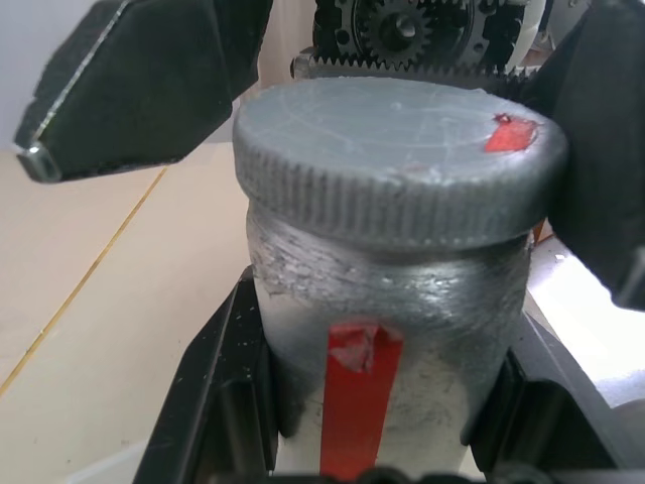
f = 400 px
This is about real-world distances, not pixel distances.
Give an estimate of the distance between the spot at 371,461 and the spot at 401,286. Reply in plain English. ~3.4 cm
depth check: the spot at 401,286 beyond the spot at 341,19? no
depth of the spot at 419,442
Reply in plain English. 6.3 cm, roughly.
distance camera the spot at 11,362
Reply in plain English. It's roughly 29.0 cm from the lens.
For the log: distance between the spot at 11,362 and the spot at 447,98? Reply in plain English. Approximately 35.7 cm.
